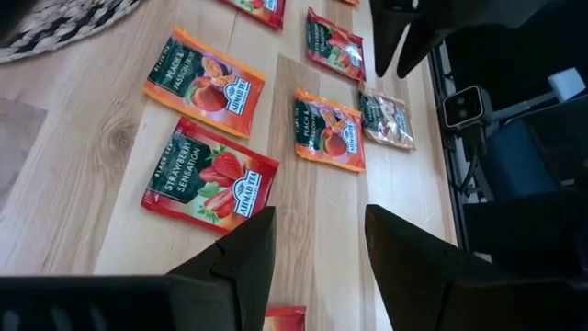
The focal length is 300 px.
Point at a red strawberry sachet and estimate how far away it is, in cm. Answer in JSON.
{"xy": [210, 185], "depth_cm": 19.1}
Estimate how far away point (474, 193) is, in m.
0.38
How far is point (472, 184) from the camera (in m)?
0.37
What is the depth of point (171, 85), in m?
0.20
